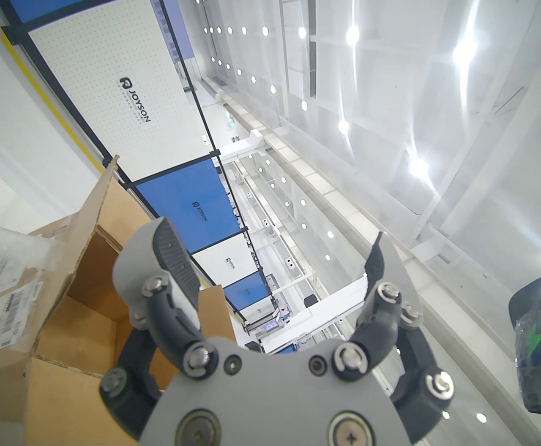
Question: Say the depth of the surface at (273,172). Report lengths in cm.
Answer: 1293.5 centimeters

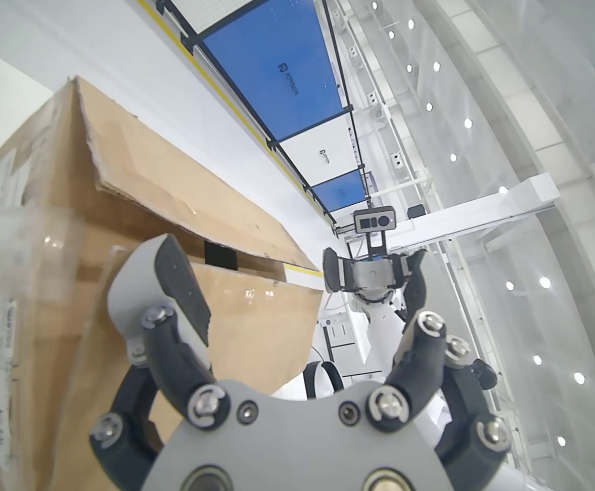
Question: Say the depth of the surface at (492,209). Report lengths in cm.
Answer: 689.8 centimeters

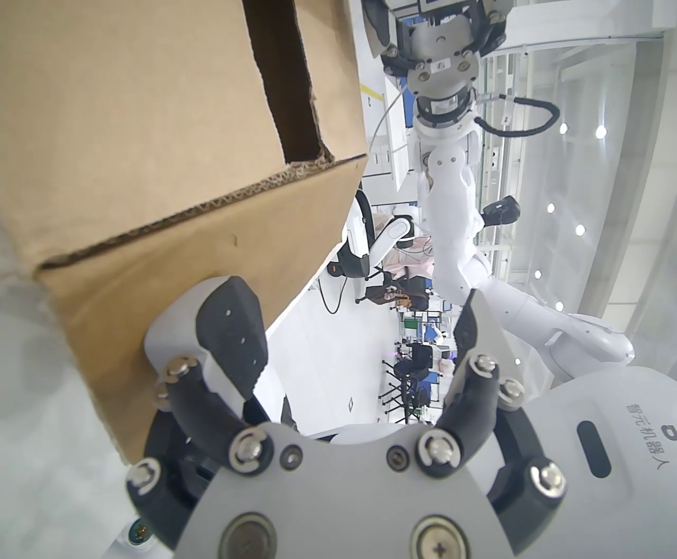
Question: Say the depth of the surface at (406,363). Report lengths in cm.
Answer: 464.8 centimeters

